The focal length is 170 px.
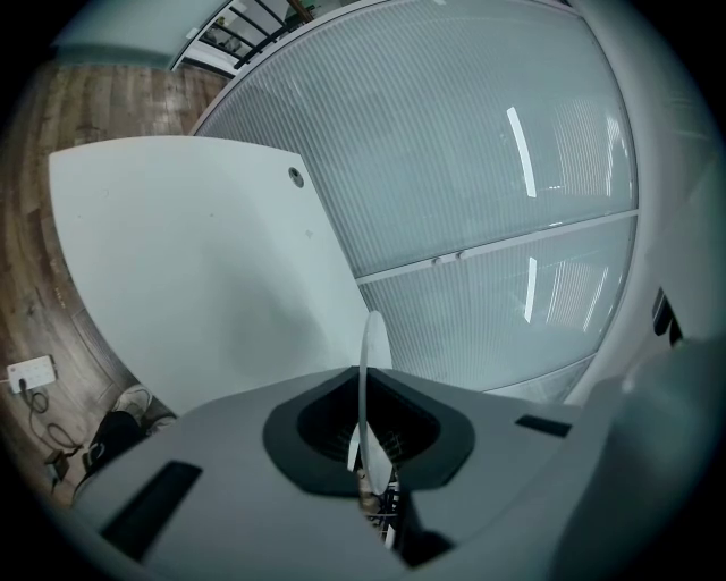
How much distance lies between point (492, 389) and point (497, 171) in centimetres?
141.8

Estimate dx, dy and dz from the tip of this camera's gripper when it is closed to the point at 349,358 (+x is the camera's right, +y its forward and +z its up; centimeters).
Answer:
(-5.2, 39.3, -16.0)

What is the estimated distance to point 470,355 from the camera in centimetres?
88.1

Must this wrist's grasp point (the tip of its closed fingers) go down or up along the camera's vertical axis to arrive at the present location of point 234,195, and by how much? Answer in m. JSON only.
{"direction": "up", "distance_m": 0.218}

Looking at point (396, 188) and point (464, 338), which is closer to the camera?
point (396, 188)

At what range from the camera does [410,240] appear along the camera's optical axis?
2.098 ft

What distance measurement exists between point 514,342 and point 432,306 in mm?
595

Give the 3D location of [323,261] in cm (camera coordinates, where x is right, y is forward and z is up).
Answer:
(-11.8, 48.6, 7.9)

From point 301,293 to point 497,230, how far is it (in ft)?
2.368

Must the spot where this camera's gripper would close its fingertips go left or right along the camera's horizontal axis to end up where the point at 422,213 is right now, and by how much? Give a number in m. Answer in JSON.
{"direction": "right", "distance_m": 0.205}

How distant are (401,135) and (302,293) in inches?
23.23

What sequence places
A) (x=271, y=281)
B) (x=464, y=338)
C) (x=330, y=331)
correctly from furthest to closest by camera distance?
(x=464, y=338) → (x=330, y=331) → (x=271, y=281)

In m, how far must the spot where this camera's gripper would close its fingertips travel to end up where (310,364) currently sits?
0.282

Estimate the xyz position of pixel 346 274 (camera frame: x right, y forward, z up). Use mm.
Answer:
(-64, 610, 52)

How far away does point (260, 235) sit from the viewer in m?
0.287

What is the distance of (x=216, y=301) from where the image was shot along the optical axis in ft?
0.630

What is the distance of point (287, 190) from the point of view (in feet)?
1.252

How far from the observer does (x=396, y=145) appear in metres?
0.475

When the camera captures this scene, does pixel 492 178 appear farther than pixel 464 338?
No

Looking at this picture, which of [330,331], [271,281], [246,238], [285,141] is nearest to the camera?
[246,238]

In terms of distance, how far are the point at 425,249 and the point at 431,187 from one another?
230mm

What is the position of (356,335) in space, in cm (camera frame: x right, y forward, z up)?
(-2.7, 58.3, -16.3)

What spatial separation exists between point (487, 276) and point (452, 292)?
0.555 feet

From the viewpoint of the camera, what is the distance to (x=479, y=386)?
1.013m

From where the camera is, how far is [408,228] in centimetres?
61.8

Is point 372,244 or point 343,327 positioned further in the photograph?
point 372,244

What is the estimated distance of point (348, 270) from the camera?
0.632 metres
